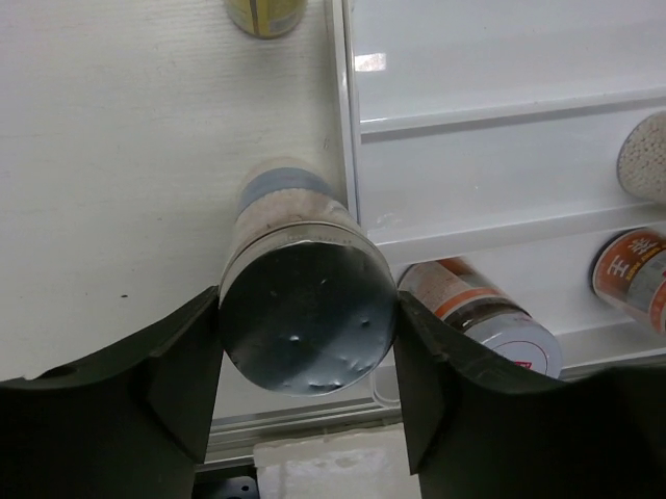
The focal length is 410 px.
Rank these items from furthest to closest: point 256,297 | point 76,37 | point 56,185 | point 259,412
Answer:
point 259,412, point 56,185, point 76,37, point 256,297

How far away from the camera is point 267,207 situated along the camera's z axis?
0.526 feet

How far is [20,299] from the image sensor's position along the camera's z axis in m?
0.26

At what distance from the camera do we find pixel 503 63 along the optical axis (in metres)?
0.24

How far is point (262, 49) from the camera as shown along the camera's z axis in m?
0.23

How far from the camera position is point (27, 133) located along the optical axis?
22.7 cm

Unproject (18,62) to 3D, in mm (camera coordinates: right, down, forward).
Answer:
(-163, -101, 215)

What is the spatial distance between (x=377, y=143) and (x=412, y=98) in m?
0.03

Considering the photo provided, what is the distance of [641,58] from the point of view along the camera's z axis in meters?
0.25

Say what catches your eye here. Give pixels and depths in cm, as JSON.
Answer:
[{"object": "white tray", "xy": [501, 62], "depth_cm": 24.0}, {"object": "white blue-labelled bottle", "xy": [302, 312], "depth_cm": 12.5}]

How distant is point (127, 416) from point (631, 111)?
327mm

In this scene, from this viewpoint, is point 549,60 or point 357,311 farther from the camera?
point 549,60

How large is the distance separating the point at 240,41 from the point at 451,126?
13.3cm

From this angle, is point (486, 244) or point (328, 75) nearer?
point (328, 75)

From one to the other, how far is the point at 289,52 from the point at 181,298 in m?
0.17

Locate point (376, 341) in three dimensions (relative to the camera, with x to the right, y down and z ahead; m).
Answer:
(0.016, 0.028, 0.131)

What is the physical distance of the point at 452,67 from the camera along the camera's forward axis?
0.24 meters

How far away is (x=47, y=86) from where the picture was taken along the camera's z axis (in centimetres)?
22.0
